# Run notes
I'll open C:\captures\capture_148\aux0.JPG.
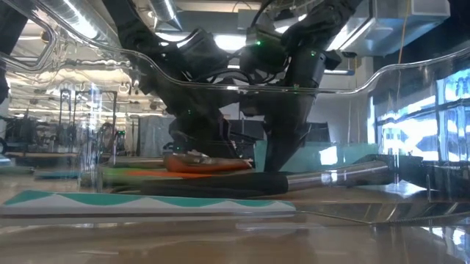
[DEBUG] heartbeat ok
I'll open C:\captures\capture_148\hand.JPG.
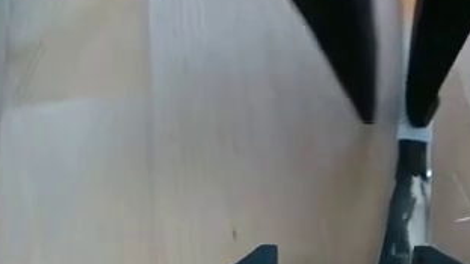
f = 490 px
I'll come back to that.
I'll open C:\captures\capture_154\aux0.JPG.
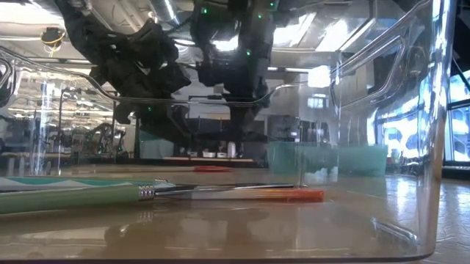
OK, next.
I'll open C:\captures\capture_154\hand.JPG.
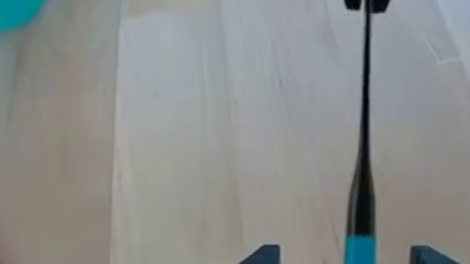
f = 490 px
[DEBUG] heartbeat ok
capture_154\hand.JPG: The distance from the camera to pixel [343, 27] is 20.9 cm.
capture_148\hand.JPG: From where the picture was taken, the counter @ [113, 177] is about 14.8 cm away.
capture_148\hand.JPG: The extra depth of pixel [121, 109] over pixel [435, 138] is 2.3 cm.
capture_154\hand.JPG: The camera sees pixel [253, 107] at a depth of 19.6 cm.
